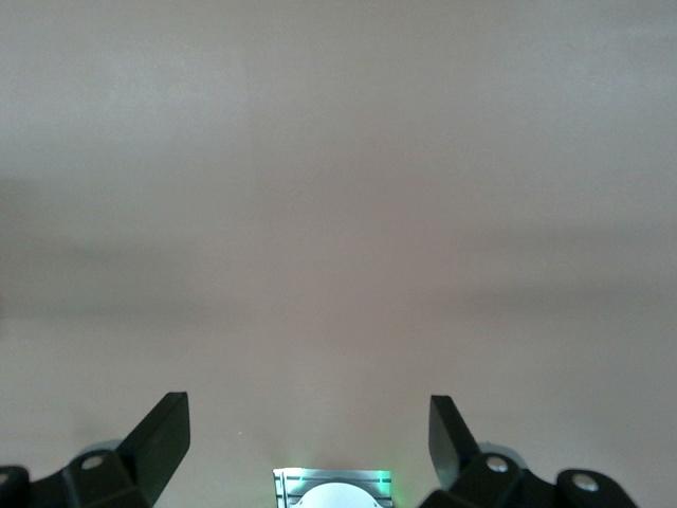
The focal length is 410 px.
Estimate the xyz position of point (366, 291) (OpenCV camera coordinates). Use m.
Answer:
(0.036, 0.051, 0.585)

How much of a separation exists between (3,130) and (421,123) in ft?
1.85

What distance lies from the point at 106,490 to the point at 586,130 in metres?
0.59

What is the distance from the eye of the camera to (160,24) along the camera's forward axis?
1.661ft

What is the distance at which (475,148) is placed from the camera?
52.1 cm

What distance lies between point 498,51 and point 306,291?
1.299 feet

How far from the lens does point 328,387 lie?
2.074 feet

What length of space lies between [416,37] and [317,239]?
0.28 m

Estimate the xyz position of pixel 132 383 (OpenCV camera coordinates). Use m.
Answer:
(-0.336, 0.206, 0.654)

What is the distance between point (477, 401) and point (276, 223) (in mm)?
403

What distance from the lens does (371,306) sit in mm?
590

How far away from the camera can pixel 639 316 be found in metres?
0.57

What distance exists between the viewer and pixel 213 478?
0.70 meters

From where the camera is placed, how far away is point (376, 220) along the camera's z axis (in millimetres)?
556

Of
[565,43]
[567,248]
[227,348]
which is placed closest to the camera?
[565,43]

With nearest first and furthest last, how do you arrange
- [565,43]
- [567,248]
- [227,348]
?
1. [565,43]
2. [567,248]
3. [227,348]

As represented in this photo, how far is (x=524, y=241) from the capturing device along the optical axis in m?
0.55

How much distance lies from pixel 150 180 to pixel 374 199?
1.014ft

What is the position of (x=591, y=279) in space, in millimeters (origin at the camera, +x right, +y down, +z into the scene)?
(344, 33, 558)

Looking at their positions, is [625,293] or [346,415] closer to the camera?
[625,293]

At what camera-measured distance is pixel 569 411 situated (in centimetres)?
61.6

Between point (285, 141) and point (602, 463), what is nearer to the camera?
point (285, 141)

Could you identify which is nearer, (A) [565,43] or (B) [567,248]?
(A) [565,43]
